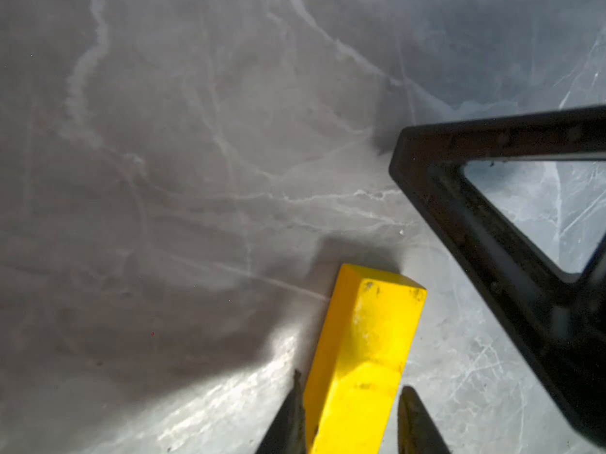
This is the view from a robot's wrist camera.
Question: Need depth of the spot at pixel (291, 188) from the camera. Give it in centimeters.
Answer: 10.1 centimeters

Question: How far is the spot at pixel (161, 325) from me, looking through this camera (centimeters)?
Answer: 9.8 centimeters

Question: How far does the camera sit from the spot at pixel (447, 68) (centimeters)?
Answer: 11.1 centimeters

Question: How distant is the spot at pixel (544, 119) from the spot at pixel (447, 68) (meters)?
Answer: 0.058 meters

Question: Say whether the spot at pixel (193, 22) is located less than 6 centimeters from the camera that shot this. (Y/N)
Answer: N

